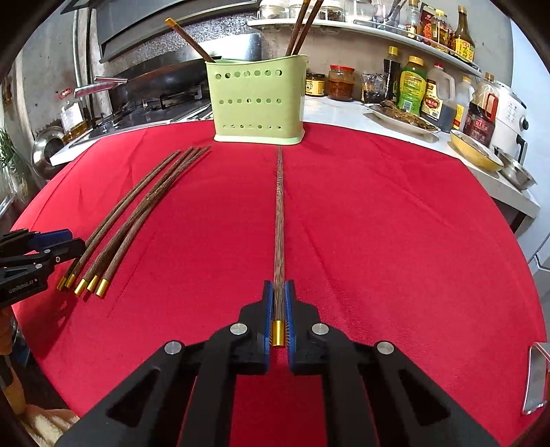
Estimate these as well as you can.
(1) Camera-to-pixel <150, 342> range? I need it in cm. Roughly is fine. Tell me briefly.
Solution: Estimated at 11 cm.
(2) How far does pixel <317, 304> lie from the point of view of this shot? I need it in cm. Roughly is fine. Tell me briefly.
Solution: The depth is 13 cm.
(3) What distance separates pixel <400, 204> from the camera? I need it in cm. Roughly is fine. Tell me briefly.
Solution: Approximately 20 cm.
